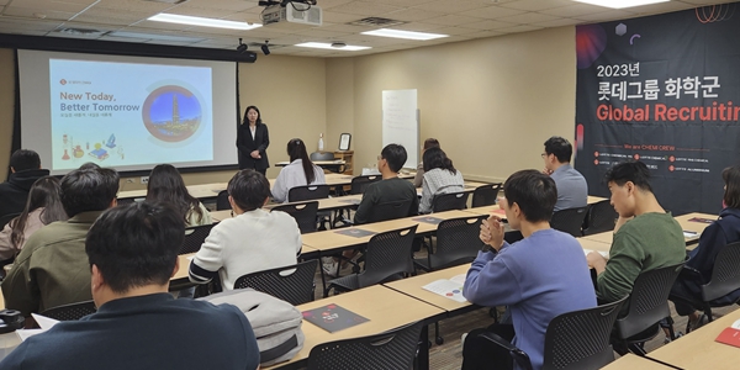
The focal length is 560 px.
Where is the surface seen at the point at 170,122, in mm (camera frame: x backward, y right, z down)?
(-9141, -3279, -1025)

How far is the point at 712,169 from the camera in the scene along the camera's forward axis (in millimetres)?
6020

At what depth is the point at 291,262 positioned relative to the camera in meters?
2.79

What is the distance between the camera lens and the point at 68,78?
320 inches

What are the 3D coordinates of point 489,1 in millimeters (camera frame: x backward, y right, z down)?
(-5707, 1223, -1882)

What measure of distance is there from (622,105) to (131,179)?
7.29 meters

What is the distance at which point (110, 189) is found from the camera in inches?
87.2

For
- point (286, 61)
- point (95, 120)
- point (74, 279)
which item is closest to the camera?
point (74, 279)

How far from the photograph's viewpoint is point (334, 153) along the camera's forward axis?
36.1 ft

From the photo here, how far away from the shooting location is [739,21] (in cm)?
563

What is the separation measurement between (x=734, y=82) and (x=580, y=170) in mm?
2061

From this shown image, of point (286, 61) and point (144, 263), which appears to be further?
point (286, 61)

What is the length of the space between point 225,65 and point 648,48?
21.5 ft

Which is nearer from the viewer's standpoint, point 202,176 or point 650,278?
point 650,278

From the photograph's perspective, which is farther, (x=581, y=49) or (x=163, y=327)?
(x=581, y=49)

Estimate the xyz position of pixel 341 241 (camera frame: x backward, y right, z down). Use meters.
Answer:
(-3.66, -0.19, 0.37)

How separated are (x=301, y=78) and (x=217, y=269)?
28.9 feet

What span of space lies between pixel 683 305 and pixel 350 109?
8.37 meters

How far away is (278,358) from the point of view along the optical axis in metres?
1.77

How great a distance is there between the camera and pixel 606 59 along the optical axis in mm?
6828

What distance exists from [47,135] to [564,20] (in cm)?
733

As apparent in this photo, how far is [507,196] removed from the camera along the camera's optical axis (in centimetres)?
226

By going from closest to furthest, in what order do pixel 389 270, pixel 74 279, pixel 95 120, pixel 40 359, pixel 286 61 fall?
1. pixel 40 359
2. pixel 74 279
3. pixel 389 270
4. pixel 95 120
5. pixel 286 61
